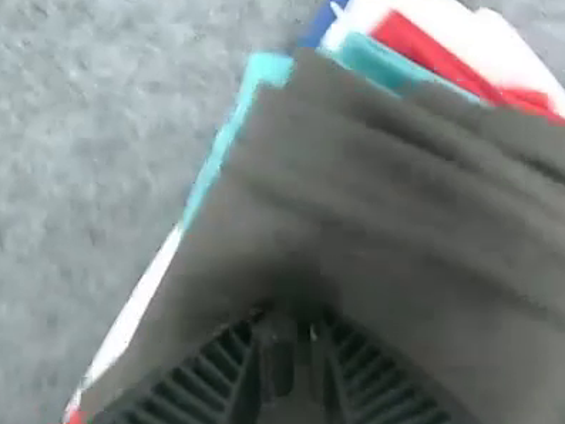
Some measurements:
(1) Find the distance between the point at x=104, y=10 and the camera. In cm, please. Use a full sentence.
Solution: The depth of the point at x=104, y=10 is 18.8 centimeters.
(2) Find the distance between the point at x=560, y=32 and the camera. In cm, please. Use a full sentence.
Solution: The depth of the point at x=560, y=32 is 23.2 centimeters.
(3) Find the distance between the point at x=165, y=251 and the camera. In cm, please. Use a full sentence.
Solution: The depth of the point at x=165, y=251 is 18.2 centimeters.
